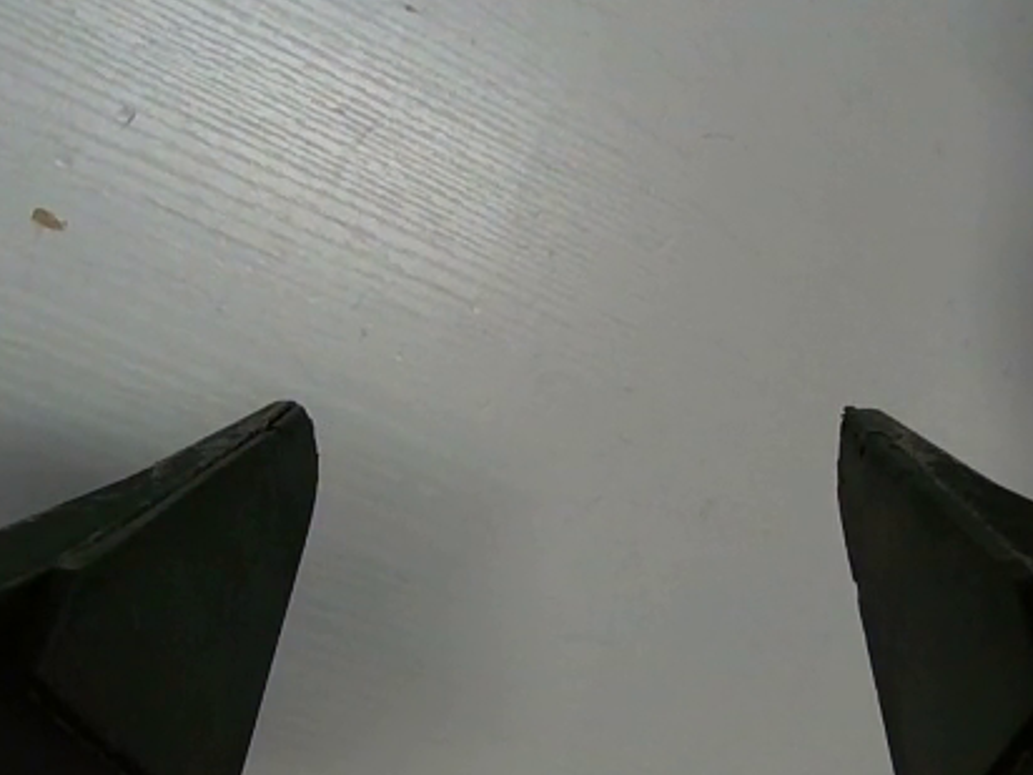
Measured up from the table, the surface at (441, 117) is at 0.00 metres.
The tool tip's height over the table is 0.12 metres.
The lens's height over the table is 0.26 metres.
